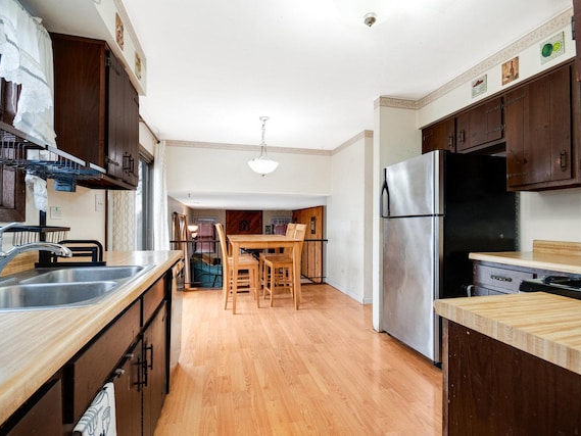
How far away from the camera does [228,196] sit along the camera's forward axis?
17.3 feet

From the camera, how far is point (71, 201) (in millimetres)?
2005

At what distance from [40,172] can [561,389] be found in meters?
1.81

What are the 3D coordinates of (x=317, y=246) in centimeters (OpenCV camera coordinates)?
(50, 53, 566)

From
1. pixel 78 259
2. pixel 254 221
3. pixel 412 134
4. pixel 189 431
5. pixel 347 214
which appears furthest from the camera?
pixel 254 221

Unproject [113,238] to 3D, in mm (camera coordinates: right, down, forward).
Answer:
(-1638, 190, 2821)

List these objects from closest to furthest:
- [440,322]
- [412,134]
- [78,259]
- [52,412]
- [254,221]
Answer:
[52,412], [78,259], [440,322], [412,134], [254,221]

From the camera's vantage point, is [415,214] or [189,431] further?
[415,214]

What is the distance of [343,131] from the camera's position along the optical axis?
4.15 m

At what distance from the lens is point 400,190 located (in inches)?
104

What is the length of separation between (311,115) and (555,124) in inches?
90.4

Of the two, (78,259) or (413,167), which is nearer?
(78,259)

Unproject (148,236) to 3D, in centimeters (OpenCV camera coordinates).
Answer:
(-200, 26, 429)

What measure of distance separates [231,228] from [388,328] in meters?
6.65

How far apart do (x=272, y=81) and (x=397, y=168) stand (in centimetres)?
138

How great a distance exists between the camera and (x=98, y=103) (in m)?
1.62

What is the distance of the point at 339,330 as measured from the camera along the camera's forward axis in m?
3.04

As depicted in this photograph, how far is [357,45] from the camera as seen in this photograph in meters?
2.18

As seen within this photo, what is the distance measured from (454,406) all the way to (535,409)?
0.65 feet

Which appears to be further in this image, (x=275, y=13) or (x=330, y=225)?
(x=330, y=225)

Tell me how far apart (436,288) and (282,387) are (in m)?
1.31

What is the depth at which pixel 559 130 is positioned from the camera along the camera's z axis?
6.24 feet

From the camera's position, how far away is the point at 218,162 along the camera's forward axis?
4.70m
